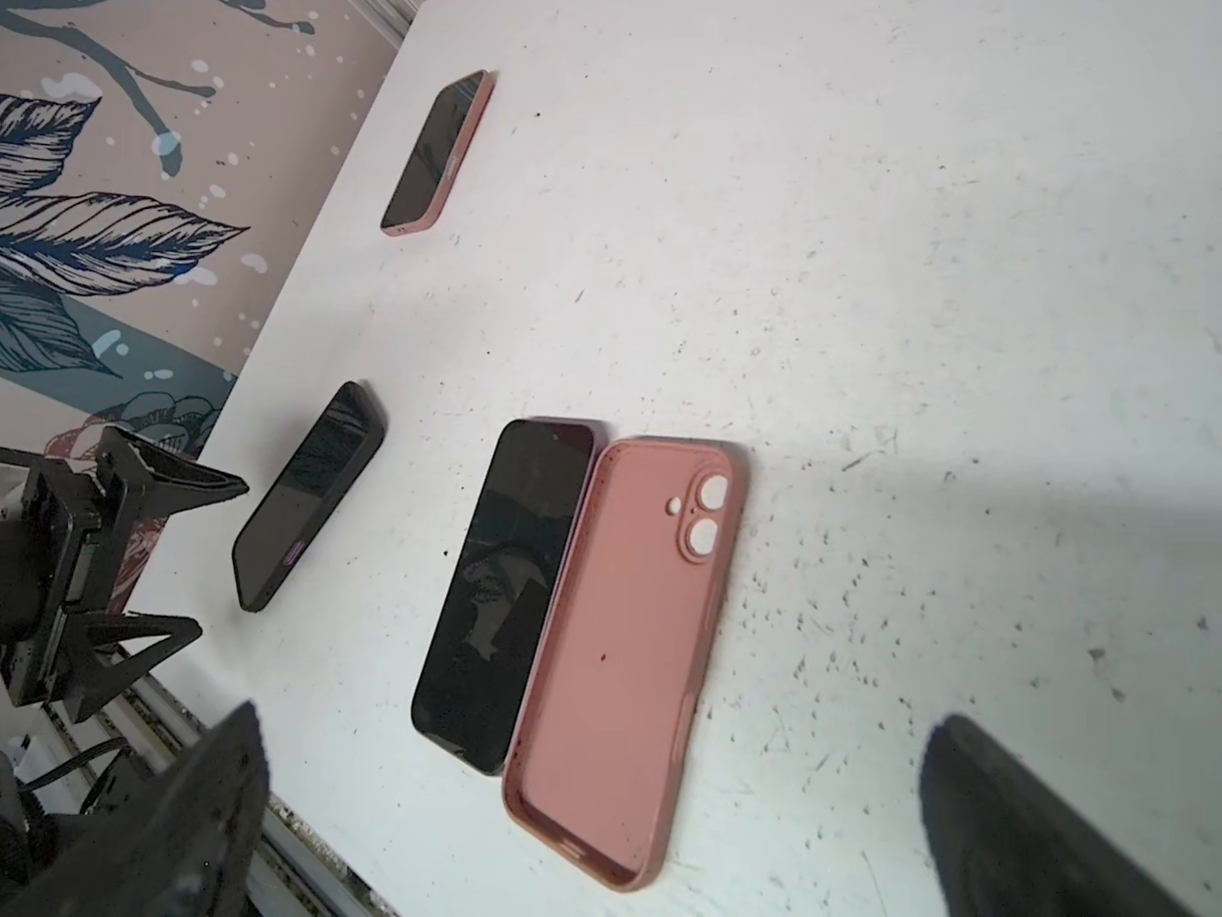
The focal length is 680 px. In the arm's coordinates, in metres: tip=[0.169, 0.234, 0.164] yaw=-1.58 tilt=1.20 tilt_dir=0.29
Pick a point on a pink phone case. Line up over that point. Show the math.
Pink phone case: pixel (593, 772)
Going straight down, the gripper lands at: (921, 818)
Error right in the image: about -0.114 m
Error up in the image: about 0.020 m
Image right, in the arm's axes = (cos(yaw), sin(yaw)) = (cos(-1.58), sin(-1.58)) = (-0.009, -1.000)
Image up, in the arm's axes = (-sin(yaw), cos(yaw)) = (1.000, -0.009)
Move = error right * image right + error up * image up = -0.114 * (-0.009, -1.000) + 0.020 * (1.000, -0.009) = (0.021, 0.114) m
Target = tip + move = (0.169, 0.234) + (0.021, 0.114) = (0.190, 0.348) m
Distance to move = sqrt(0.021^2 + 0.114^2) = 0.116 m
Already lined up (within 0.02 m)? 0.116 >= 0.02, so no
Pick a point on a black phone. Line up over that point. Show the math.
Black phone: pixel (467, 702)
Going straight down, the gripper lands at: (921, 818)
Error right in the image: about -0.179 m
Error up in the image: about 0.050 m
Image right, in the arm's axes = (cos(yaw), sin(yaw)) = (cos(-1.58), sin(-1.58)) = (-0.009, -1.000)
Image up, in the arm's axes = (-sin(yaw), cos(yaw)) = (1.000, -0.009)
Move = error right * image right + error up * image up = -0.179 * (-0.009, -1.000) + 0.050 * (1.000, -0.009) = (0.052, 0.179) m
Target = tip + move = (0.169, 0.234) + (0.052, 0.179) = (0.221, 0.413) m
Distance to move = sqrt(0.052^2 + 0.179^2) = 0.186 m
Already lined up (within 0.02 m)? 0.186 >= 0.02, so no
